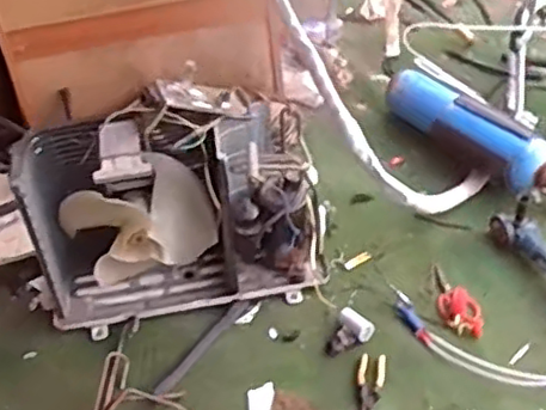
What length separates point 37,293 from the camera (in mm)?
2224

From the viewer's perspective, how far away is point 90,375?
6.552ft

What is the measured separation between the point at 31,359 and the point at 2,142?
1.029 meters

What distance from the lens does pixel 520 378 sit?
1861 millimetres

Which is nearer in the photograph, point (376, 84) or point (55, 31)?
point (55, 31)

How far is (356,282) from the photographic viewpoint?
6.991ft

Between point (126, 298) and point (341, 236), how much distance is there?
0.670 metres

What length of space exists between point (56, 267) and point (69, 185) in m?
0.284

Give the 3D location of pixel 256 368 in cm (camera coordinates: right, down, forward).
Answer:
(-4.5, 43.1, 194.5)

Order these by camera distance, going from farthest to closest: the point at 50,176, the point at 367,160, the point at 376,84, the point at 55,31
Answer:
the point at 376,84 → the point at 55,31 → the point at 367,160 → the point at 50,176

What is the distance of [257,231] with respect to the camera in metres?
1.987

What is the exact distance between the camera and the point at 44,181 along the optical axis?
184.8 centimetres

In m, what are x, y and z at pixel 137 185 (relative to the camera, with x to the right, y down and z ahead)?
(-0.346, -0.049, 1.881)

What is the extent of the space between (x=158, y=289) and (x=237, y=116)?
1.976ft

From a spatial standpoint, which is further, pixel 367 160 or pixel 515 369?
pixel 367 160

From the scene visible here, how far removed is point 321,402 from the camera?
1853mm

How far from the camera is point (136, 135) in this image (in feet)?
5.819

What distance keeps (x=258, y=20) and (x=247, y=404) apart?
126.0 cm

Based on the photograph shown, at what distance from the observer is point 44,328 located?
213.7cm

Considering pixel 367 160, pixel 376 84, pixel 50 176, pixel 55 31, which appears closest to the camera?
pixel 50 176

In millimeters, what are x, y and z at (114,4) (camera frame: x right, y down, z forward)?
(-527, -664, 2433)

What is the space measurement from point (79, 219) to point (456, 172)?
121.1 cm

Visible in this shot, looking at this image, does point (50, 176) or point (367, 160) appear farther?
point (367, 160)
